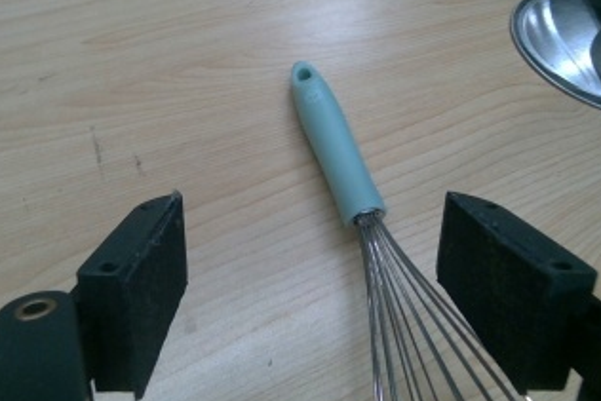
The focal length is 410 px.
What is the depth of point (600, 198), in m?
0.24
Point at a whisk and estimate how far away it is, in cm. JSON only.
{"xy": [442, 384], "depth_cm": 18.6}
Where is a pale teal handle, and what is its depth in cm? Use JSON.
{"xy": [354, 192], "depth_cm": 20.6}
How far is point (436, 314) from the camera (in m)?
0.20
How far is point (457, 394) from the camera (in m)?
0.18
